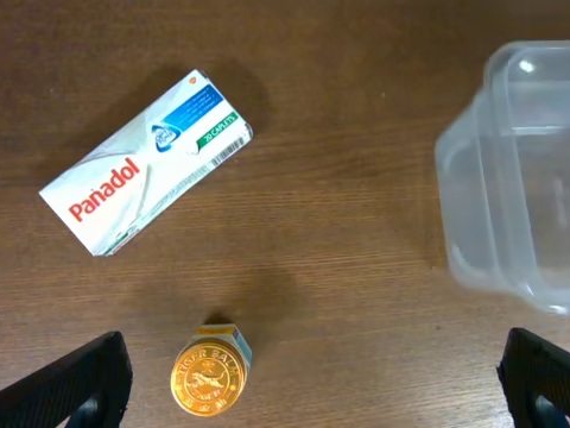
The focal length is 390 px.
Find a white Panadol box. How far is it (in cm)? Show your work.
Pixel: (116, 189)
Endpoints: (69, 228), (225, 99)
Size in the image = sqrt((225 - 69)^2 + (228 - 99)^2) = 202 px
Real size ≈ 11.9 cm
Distance from the camera = focal length * real size / size in the image = 390 * 11.9 / 202 = 23.0 cm
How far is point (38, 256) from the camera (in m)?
0.247
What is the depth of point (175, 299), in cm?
25.5
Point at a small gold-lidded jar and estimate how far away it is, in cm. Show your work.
Pixel: (211, 367)
Endpoints: (180, 353), (243, 384)
Size in the image = sqrt((243 - 180)^2 + (384 - 353)^2) = 70 px
Real size ≈ 3.7 cm
Distance from the camera = focal length * real size / size in the image = 390 * 3.7 / 70 = 20.6 cm
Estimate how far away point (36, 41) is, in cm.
25.6
